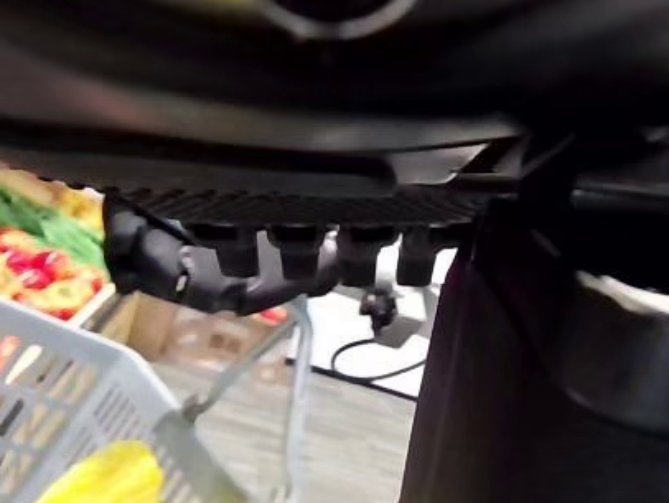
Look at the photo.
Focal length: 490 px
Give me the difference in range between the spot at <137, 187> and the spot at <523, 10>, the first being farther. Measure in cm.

2.3 centimetres.

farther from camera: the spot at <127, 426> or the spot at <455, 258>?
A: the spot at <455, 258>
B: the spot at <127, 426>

B

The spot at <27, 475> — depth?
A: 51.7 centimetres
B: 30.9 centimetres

B

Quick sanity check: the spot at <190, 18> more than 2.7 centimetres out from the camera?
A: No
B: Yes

B

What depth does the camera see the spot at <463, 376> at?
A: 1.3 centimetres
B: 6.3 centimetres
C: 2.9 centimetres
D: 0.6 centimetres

B

